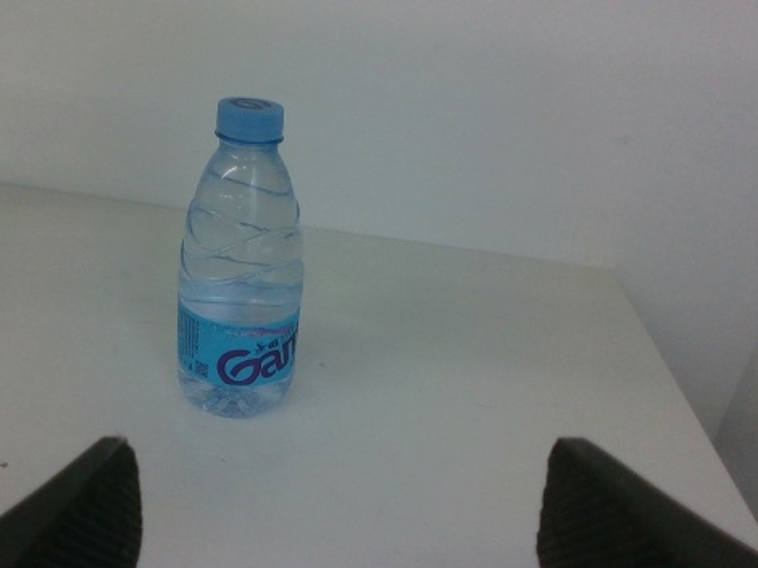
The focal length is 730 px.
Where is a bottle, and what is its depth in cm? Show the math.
Location: (241, 267)
Edge pixels: (231, 417), (253, 98)
Span in the image = √((253 - 231)² + (417 - 98)²) = 320 px
True span ≈ 17.1 cm
Distance = focal length × true span / span in the image = 730 × 17.1 / 320 = 39.0 cm
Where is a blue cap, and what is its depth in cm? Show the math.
Location: (249, 121)
Edge pixels: (216, 120), (283, 120)
Span in the image = 283 - 216 = 67 px
True span ≈ 3.2 cm
Distance = focal length × true span / span in the image = 730 × 3.2 / 67 = 34.9 cm
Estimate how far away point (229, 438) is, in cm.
39.7
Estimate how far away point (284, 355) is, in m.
0.400
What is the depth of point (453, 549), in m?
0.345
